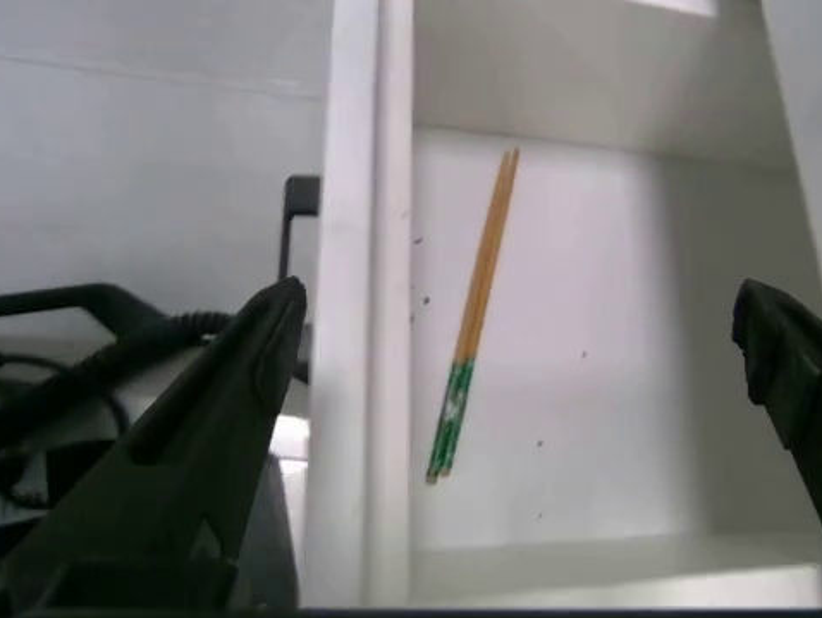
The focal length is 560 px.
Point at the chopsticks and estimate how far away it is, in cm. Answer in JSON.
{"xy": [473, 319], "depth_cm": 36.3}
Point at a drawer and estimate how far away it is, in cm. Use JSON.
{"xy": [367, 259], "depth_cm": 19.5}
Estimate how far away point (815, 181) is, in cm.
22.3
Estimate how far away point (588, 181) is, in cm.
40.6
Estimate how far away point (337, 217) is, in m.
0.191
